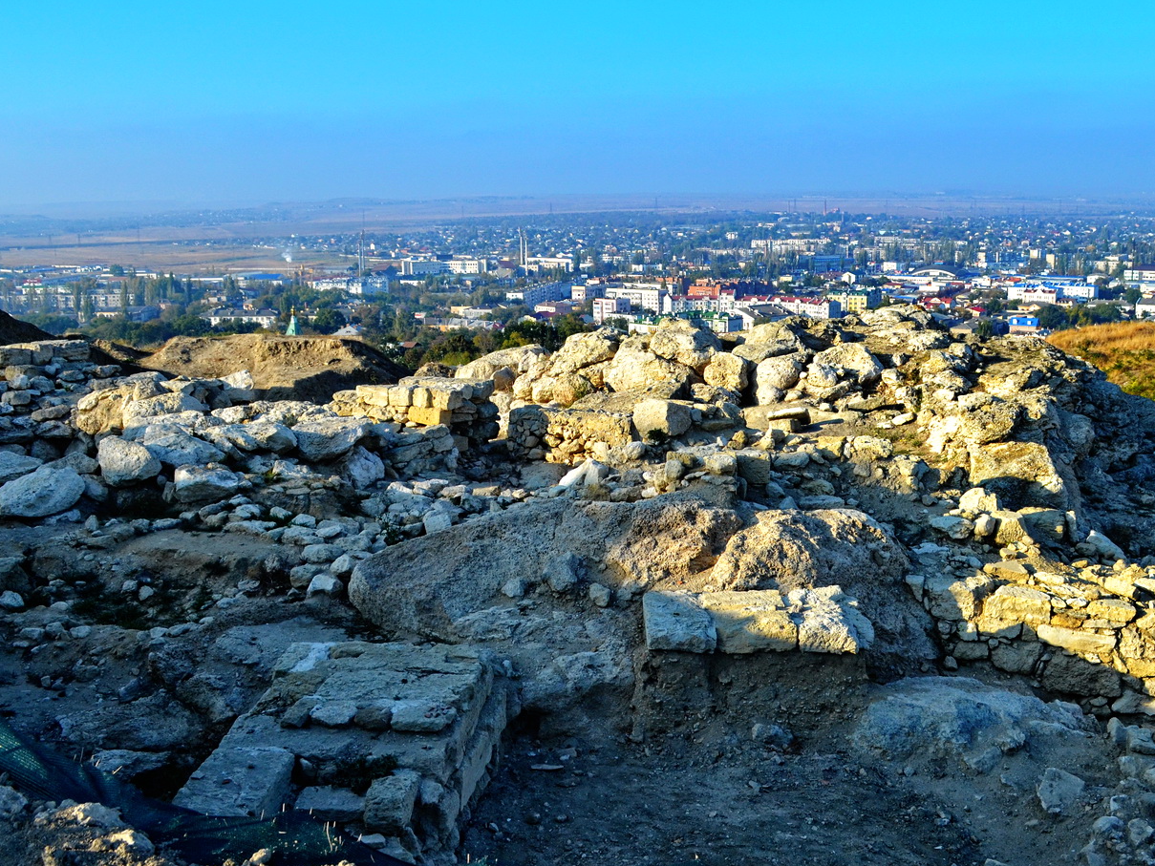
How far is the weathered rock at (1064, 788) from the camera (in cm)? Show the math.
Endpoints: (1068, 772), (1049, 814)
Physical size ≈ 24.8 cm
Size in the image = √((1068 − 1049)² + (814 − 772)²) = 46 px
Focal length ≈ 970 px
Distance from the camera = focal length × physical size / size in the image = 970 × 24.8 / 46 = 523.0 cm
